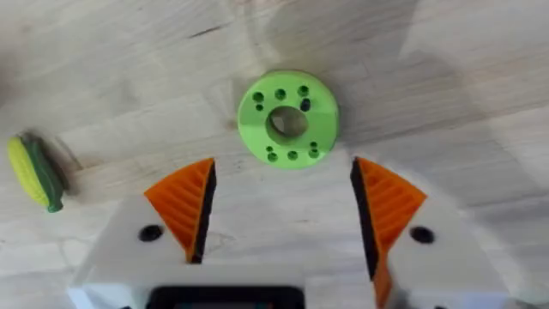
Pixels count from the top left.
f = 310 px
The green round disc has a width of 86 millimeters.
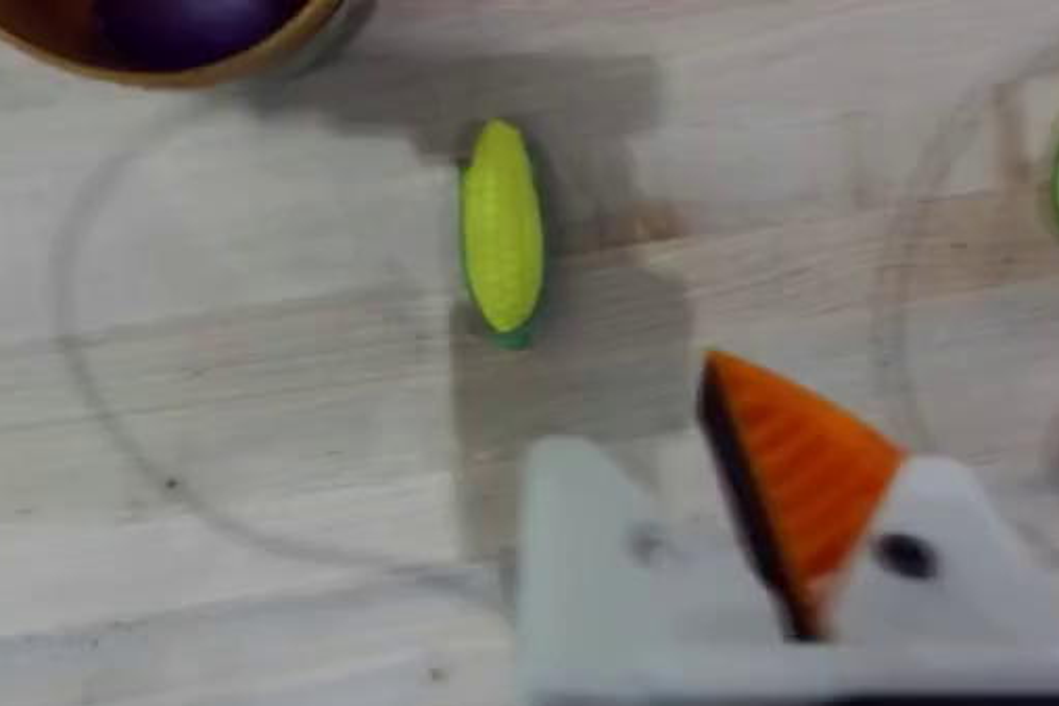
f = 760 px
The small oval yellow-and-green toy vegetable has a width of 34 millimeters.
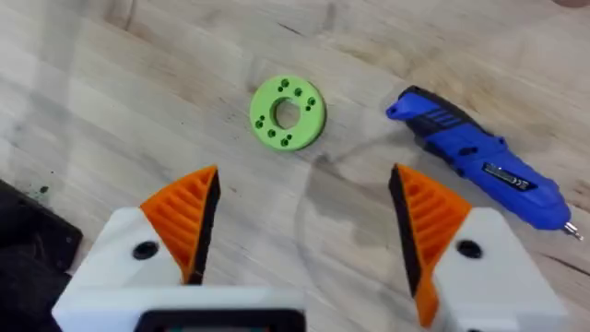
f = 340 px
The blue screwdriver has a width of 49 millimeters.
